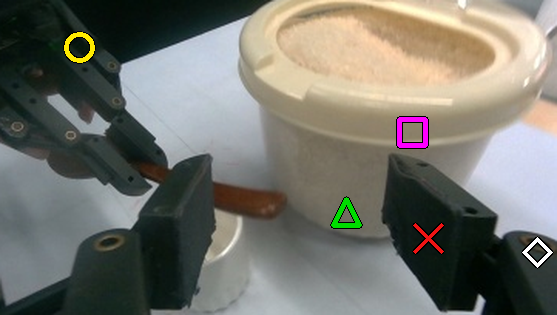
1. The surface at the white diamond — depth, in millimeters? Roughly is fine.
64mm.
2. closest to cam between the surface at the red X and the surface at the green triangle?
The surface at the red X.
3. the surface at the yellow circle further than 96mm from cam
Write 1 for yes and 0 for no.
1
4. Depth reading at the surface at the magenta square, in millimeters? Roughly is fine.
172mm.
